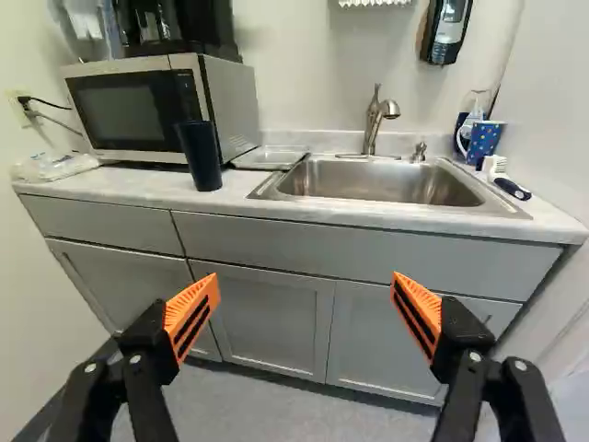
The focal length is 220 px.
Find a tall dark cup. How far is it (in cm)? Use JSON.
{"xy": [200, 156], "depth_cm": 54.6}
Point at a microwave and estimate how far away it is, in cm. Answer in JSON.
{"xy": [138, 107], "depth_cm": 65.7}
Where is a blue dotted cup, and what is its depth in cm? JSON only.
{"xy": [483, 140], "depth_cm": 72.5}
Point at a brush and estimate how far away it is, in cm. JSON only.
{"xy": [505, 183], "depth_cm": 56.4}
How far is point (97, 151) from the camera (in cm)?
76.6
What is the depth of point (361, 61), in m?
0.842
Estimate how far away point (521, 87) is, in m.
0.632
